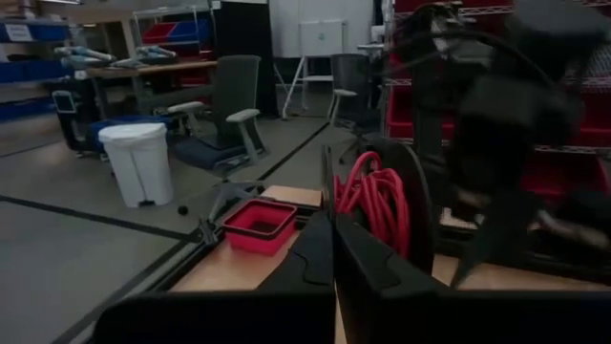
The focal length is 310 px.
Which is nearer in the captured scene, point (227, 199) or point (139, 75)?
point (227, 199)

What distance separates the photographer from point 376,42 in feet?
7.183

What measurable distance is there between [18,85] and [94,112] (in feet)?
6.019

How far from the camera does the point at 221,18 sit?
162.31 inches

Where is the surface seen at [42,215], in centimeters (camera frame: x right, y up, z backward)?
(-202.9, -31.3, -234.0)

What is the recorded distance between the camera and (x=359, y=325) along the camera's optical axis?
74mm

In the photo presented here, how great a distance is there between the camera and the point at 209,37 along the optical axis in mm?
4501

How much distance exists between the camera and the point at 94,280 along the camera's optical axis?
1.658 metres

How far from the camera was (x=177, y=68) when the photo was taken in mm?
3354

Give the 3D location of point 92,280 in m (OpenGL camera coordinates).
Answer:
(-1.169, -0.574, -1.659)

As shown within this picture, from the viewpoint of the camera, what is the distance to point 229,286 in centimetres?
49.3

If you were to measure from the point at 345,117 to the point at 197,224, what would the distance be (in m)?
1.665

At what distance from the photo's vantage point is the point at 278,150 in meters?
3.441

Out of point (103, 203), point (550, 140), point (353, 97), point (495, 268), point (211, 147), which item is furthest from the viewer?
point (353, 97)

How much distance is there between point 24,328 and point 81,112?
255.2 centimetres

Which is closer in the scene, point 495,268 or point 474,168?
point 474,168

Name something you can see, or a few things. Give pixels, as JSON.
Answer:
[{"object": "cord", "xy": [374, 203]}]

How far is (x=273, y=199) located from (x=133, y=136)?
186.8cm
